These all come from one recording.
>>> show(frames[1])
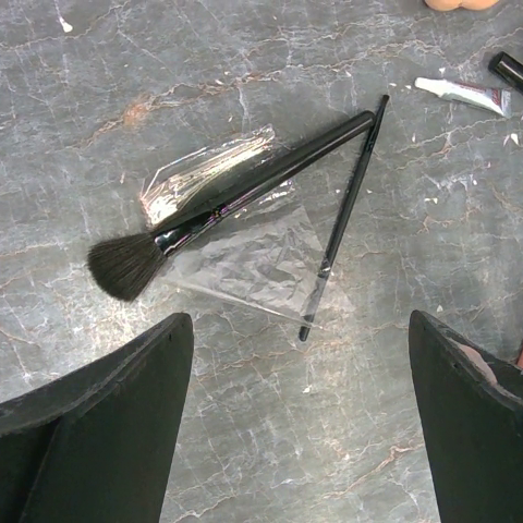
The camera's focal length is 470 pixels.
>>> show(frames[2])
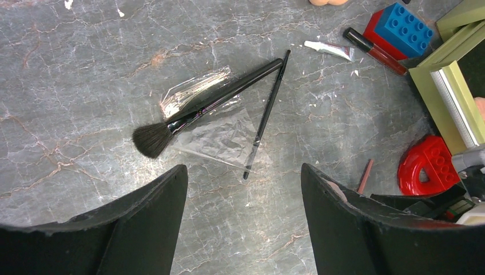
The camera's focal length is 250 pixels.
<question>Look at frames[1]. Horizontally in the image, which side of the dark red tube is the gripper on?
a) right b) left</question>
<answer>b) left</answer>
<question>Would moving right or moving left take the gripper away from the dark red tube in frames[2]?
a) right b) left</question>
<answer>b) left</answer>
